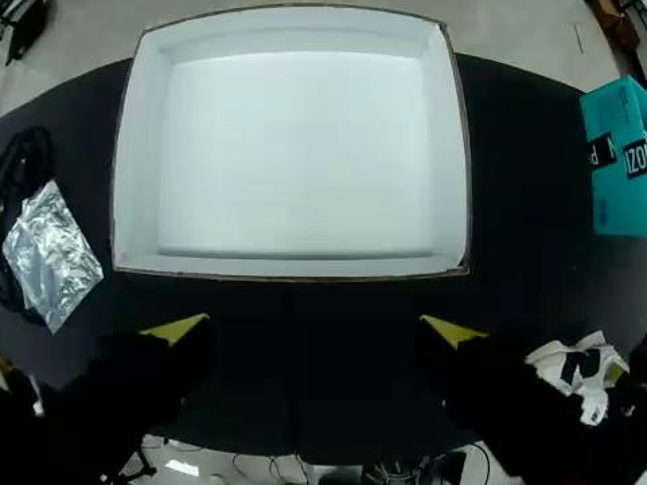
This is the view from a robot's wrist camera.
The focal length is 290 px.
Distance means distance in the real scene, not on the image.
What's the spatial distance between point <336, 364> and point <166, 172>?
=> 35.5 cm or so.
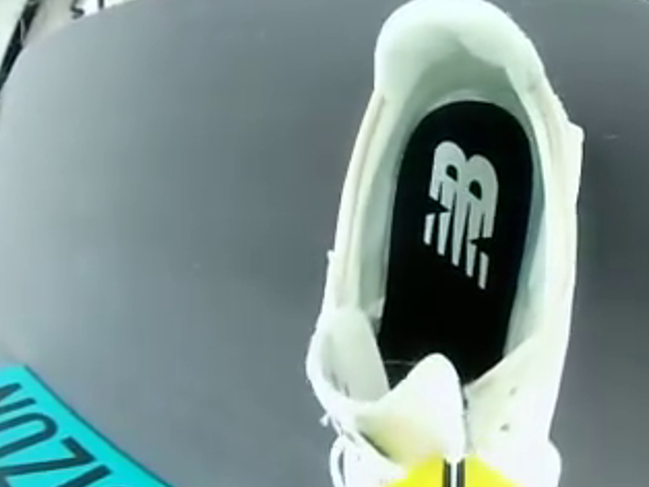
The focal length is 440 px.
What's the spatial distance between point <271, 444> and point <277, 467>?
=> 1.6 cm or so.
